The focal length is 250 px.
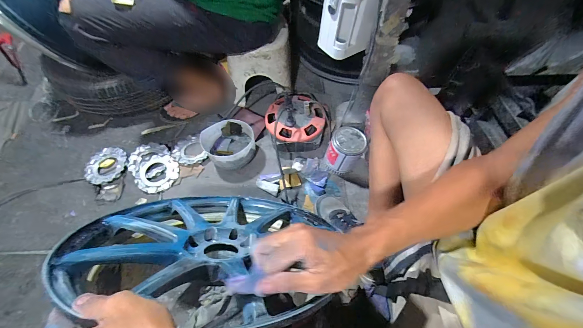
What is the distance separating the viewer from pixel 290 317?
0.248 metres

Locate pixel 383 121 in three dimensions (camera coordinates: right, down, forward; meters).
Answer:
(0.192, -0.089, 0.513)

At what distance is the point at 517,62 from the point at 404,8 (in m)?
0.611

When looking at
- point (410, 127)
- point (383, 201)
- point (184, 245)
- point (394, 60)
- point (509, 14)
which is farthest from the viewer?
point (509, 14)

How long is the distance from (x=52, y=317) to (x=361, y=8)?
0.697 m

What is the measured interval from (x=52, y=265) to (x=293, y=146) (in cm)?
62.3

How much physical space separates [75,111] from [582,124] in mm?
1307

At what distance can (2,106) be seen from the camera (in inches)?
37.24

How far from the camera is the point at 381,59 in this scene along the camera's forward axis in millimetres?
645

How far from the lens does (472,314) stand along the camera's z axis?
0.941 feet

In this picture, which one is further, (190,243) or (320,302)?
(190,243)

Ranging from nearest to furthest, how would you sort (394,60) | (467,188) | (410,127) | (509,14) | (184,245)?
(467,188), (184,245), (410,127), (394,60), (509,14)

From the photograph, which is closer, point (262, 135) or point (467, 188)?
point (467, 188)

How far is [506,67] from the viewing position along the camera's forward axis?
853mm

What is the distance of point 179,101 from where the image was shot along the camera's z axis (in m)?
0.902

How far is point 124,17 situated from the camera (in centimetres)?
58.9

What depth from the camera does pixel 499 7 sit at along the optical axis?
99.8 centimetres

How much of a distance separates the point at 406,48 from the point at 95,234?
38.02 inches

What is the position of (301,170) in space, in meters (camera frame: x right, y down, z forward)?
(0.034, 0.022, 0.802)

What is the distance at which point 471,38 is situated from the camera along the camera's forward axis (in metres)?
1.014

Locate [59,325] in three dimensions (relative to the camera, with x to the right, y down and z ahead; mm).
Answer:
(-198, 138, 211)

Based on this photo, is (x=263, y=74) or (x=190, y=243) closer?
(x=190, y=243)

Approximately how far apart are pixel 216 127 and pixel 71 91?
49.4 cm
